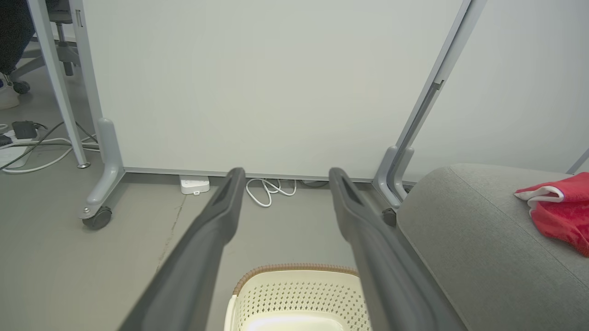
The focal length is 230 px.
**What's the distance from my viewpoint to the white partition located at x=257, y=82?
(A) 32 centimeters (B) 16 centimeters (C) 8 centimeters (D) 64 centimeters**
(D)

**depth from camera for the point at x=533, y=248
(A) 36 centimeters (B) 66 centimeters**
(A)

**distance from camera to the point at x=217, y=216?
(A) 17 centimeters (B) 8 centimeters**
(B)

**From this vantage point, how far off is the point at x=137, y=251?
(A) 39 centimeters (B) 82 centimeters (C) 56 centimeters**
(C)

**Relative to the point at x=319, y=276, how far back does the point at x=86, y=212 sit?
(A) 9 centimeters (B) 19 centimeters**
(A)

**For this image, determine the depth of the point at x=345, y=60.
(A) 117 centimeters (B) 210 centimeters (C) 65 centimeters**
(C)

